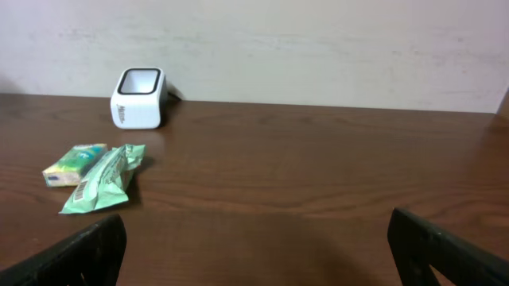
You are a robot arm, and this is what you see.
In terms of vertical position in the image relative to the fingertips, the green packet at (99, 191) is further up.
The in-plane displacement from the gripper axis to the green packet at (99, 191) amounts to 18 cm left and 11 cm down.
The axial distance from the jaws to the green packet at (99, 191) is 17 cm.
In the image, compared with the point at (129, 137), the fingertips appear lower.
